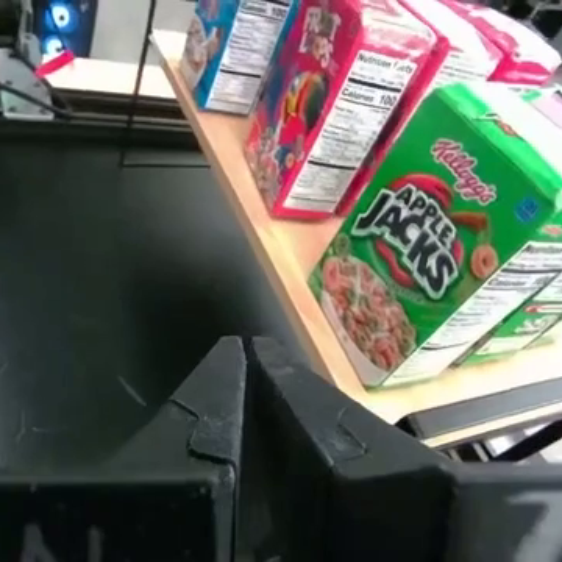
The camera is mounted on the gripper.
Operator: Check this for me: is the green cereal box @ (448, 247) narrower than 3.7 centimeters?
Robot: no
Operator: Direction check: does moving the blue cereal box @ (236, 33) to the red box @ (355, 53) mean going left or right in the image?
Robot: right
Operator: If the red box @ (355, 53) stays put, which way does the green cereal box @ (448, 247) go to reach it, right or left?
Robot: left
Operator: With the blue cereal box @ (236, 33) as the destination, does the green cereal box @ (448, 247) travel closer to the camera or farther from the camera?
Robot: farther
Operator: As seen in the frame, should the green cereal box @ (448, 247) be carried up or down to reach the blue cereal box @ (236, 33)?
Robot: up
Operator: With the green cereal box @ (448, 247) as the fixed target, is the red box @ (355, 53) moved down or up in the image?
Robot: down
